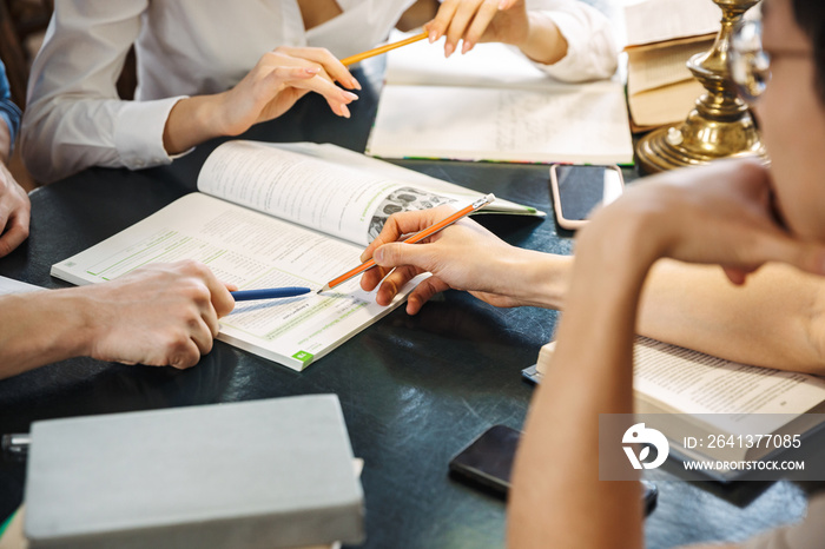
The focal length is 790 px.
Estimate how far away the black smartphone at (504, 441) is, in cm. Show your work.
Edges: (466, 446), (646, 517)
Actual span across the line of sight ≈ 18.1 cm
Apparent span = √((646 − 466)² + (517 − 446)²) = 193 px
Distance from the camera = focal length × actual span ÷ apparent span = 790 × 18.1 ÷ 193 = 74.1 cm
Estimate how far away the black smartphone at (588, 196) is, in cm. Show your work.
Edges: (550, 187), (624, 187)
Actual span across the line of sight ≈ 11.7 cm
Apparent span = 624 − 550 = 74 px
Distance from the camera = focal length × actual span ÷ apparent span = 790 × 11.7 ÷ 74 = 124.9 cm
